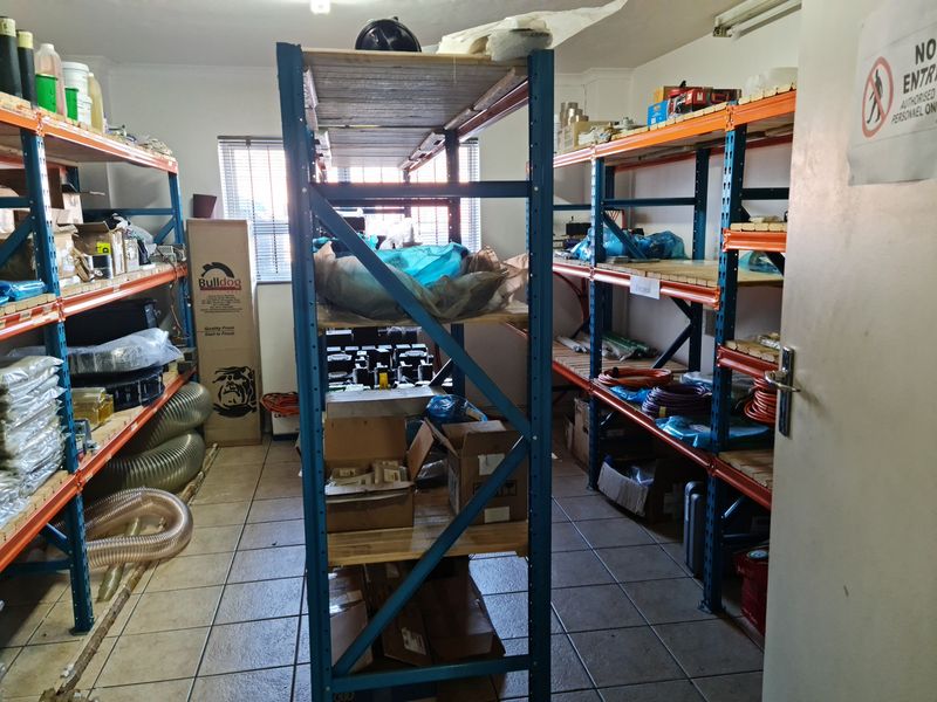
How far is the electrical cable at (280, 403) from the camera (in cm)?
483.5
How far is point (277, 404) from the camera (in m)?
4.768
